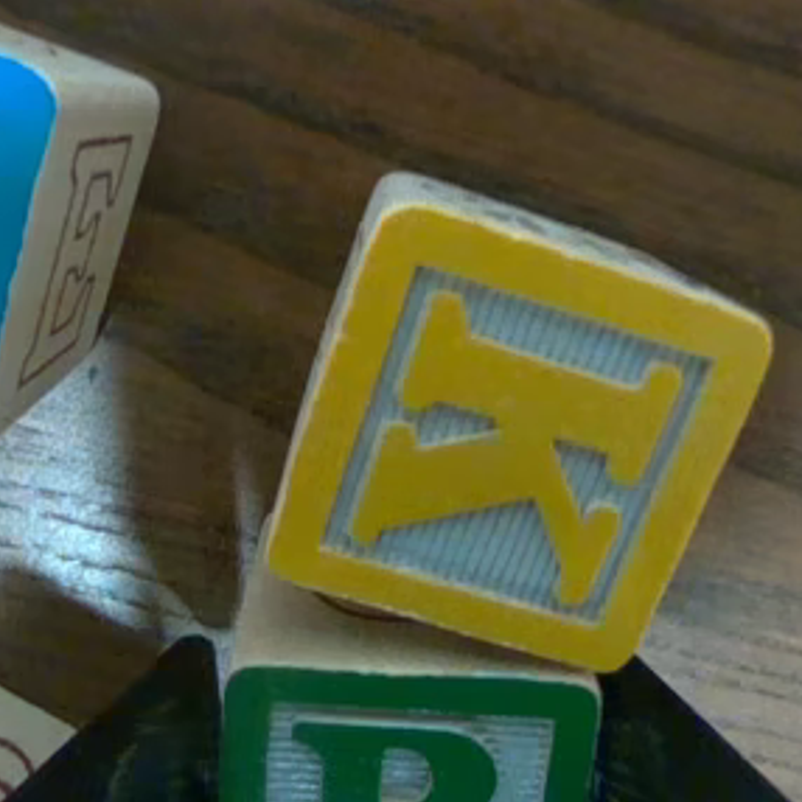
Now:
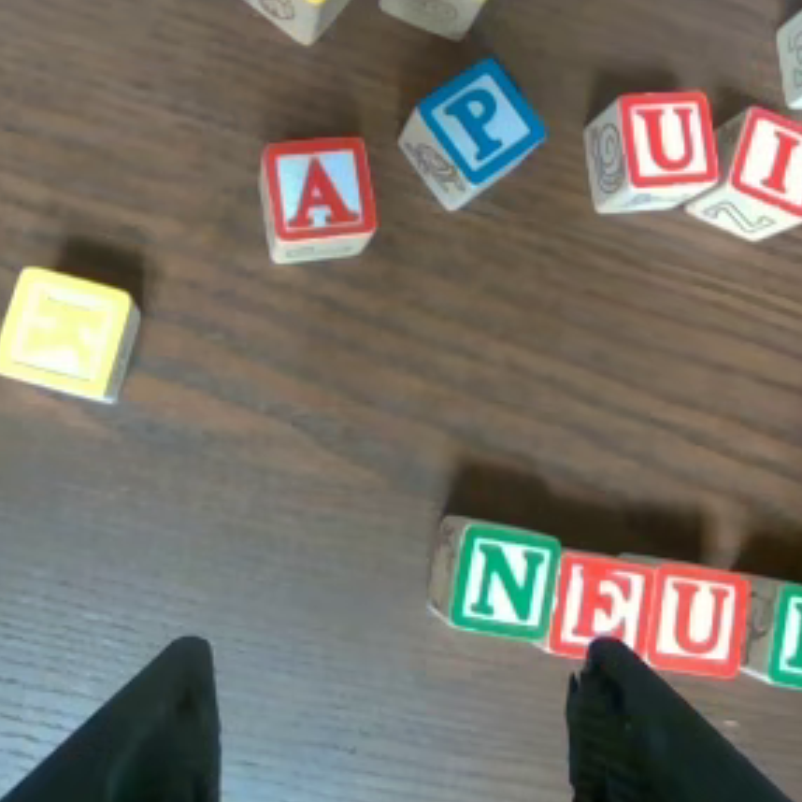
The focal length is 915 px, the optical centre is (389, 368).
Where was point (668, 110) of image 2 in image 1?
out of view
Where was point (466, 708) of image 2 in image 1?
out of view
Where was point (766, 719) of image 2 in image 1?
out of view
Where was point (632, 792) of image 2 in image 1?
on the gripper
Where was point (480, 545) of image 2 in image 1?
out of view
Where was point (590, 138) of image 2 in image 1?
out of view
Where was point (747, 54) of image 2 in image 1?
out of view
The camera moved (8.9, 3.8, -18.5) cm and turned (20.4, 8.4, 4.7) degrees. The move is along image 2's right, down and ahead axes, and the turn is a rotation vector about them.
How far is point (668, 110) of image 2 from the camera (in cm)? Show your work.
Match in image 1: out of view, so can't triangulate
Depth by eye: about 28.3 cm
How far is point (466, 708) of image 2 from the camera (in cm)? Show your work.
Match in image 1: out of view, so can't triangulate
Depth by eye: about 28.6 cm
